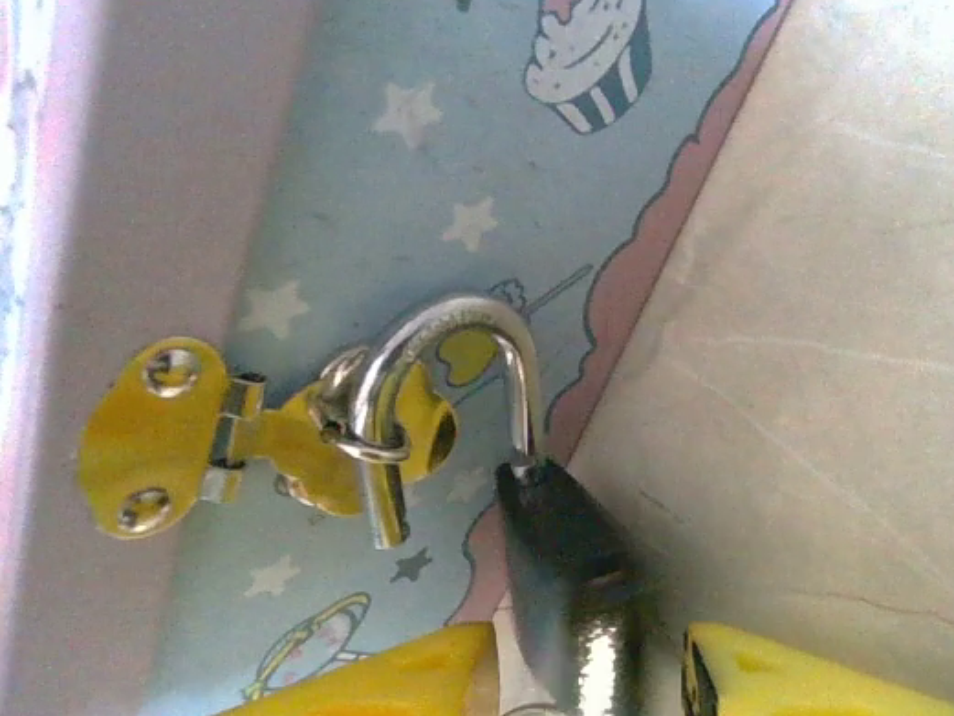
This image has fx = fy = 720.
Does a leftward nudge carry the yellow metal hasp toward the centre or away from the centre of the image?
away from the centre
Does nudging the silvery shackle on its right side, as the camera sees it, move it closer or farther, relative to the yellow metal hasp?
closer
